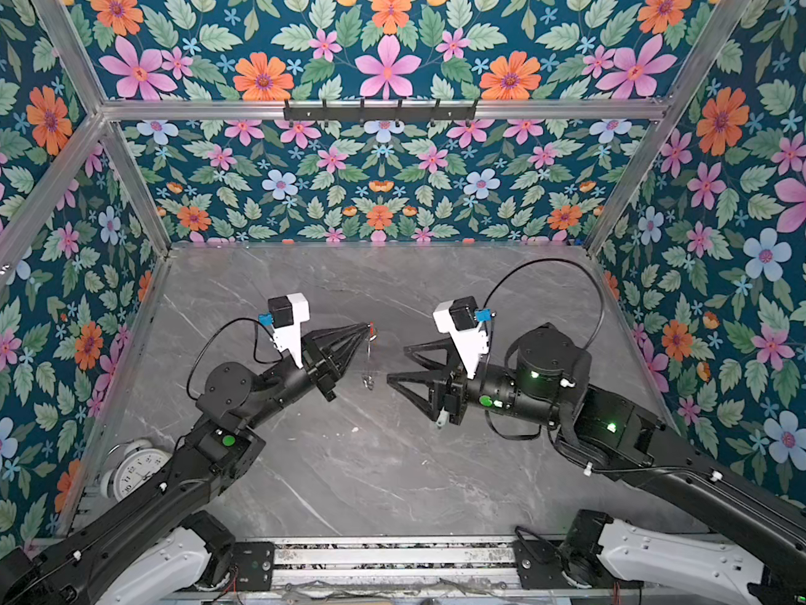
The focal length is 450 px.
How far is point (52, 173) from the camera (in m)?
0.81
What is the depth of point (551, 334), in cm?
48.6
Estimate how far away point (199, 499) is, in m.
0.54
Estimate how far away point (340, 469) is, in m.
0.86
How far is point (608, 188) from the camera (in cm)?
112.9
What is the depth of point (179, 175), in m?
1.09
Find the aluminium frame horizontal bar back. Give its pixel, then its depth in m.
(112, 112), 0.945 m
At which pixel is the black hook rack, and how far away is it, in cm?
(401, 112), 94.0 cm
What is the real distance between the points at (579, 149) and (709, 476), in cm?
80.2
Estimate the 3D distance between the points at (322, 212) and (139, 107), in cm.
47.6
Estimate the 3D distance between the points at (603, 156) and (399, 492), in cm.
88.3
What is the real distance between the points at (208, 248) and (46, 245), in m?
0.46
